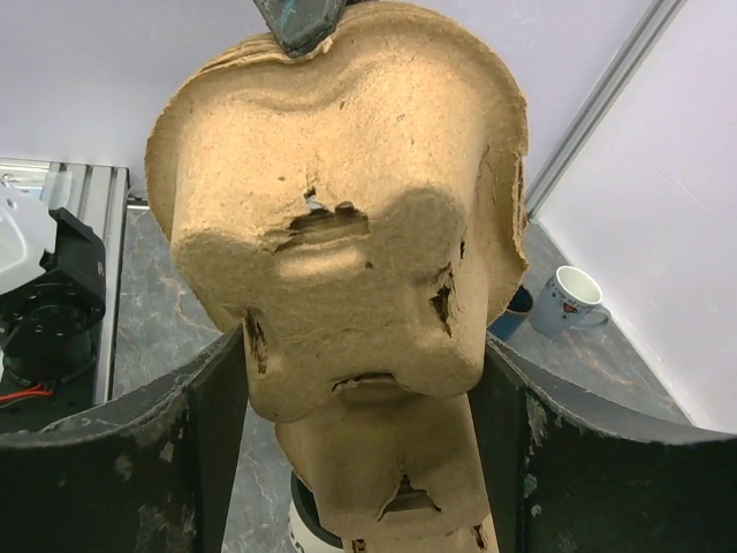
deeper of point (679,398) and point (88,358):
Point (679,398)
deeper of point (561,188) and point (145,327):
Point (561,188)
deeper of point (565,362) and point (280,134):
Point (565,362)
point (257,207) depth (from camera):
91 millimetres
